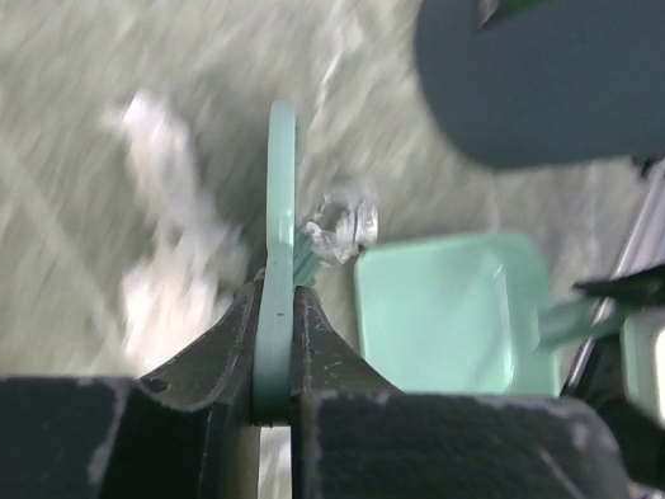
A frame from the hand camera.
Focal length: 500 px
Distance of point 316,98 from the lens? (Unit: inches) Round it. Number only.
12
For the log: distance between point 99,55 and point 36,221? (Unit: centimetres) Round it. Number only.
9
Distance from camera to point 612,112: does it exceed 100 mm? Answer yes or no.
yes
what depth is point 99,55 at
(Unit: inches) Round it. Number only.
9
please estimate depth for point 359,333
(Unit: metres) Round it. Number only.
0.31
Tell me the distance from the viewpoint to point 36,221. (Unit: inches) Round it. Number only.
8
